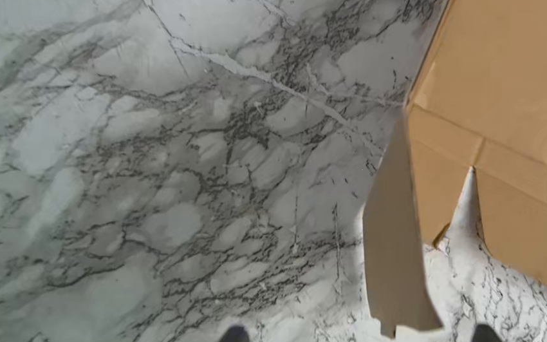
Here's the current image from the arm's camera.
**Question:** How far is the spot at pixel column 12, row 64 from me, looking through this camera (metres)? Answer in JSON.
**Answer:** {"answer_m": 0.308}

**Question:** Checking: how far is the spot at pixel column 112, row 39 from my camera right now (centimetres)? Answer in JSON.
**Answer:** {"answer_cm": 30.4}

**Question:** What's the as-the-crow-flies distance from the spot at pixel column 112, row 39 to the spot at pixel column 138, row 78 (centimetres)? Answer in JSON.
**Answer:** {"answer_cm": 3.4}

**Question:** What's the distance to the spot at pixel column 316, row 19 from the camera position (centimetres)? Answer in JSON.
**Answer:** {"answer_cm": 28.9}

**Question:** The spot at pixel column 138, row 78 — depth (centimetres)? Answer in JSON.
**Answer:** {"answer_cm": 29.5}

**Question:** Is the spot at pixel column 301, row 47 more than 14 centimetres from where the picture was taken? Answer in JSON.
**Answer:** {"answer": true}

